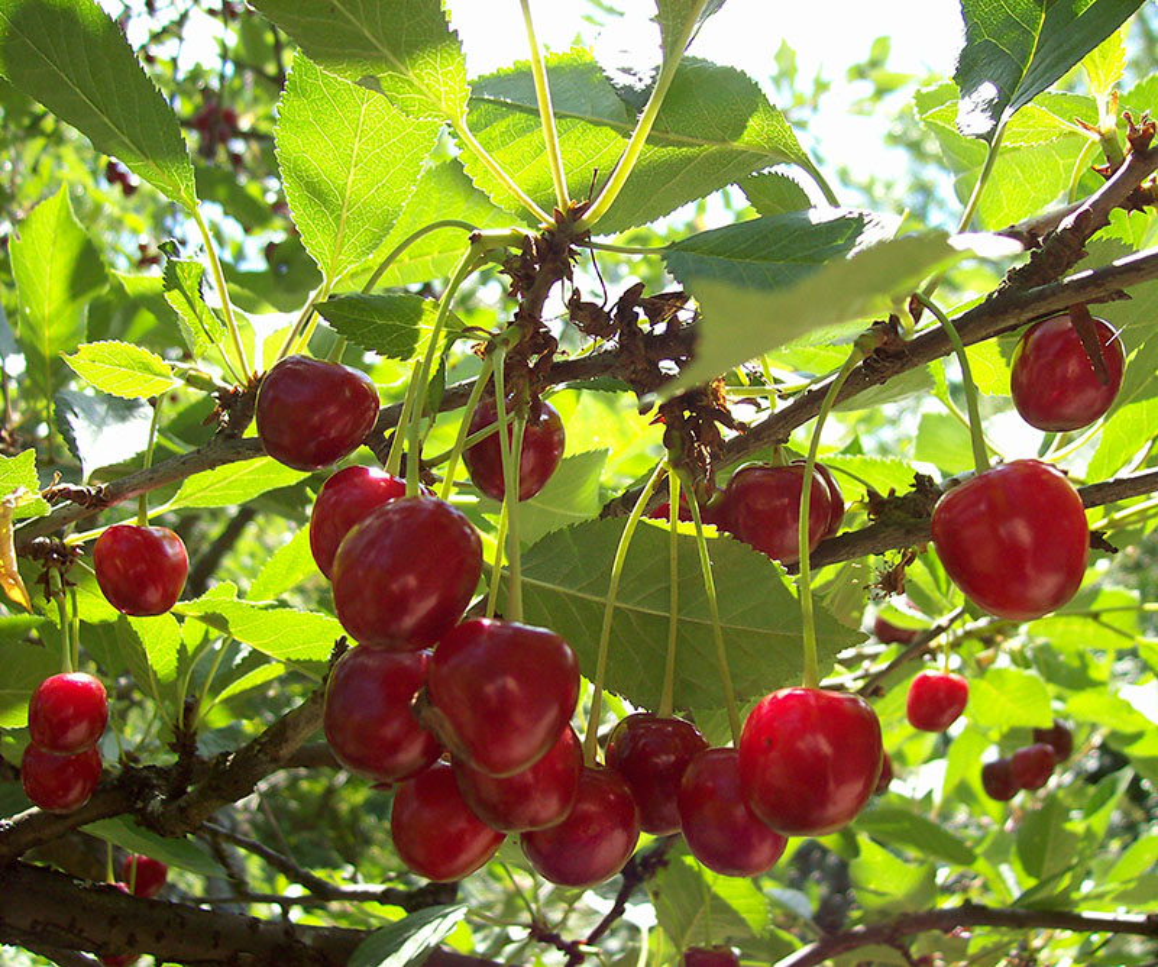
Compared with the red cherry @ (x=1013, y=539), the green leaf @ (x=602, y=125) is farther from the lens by 0.05 meters.
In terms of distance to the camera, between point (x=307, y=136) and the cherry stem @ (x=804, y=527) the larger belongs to point (x=307, y=136).
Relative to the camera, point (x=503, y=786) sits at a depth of 0.20 meters.
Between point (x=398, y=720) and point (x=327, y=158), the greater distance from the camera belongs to point (x=327, y=158).
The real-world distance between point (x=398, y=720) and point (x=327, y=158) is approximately 0.11 meters.
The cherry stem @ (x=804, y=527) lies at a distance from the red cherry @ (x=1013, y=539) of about 0.03 meters.
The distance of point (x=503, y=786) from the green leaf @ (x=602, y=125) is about 0.11 meters.
